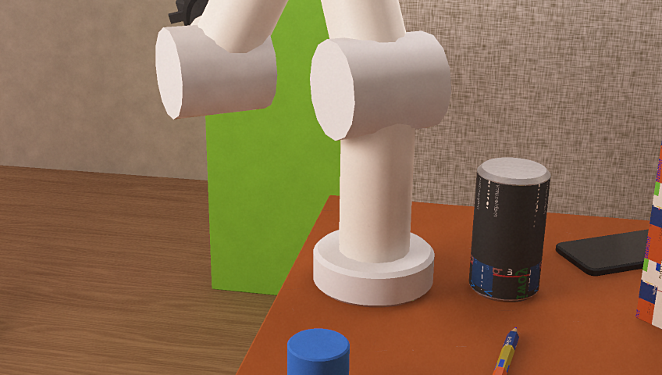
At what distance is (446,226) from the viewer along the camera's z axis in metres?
1.015

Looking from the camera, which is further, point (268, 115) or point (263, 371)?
point (268, 115)

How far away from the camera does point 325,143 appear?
7.514 feet

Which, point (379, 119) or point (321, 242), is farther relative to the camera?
point (321, 242)

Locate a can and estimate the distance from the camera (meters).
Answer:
[508, 229], 0.819 meters

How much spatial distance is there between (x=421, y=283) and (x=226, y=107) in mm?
253

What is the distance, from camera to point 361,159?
2.662 ft

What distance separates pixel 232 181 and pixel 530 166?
1.598 m

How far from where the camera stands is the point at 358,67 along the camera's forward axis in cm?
76.4

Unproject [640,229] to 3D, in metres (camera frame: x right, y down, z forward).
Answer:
(0.342, 0.046, 1.014)

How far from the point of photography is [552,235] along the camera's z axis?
0.995 meters

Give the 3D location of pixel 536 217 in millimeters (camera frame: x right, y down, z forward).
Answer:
(184, 27, 820)

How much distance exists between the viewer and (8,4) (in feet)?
10.461

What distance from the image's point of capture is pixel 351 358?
2.472 ft

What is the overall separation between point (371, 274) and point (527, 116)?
1.424 feet

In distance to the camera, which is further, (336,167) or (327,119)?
(336,167)

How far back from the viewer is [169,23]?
311.3cm

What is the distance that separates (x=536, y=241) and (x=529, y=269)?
0.090 feet
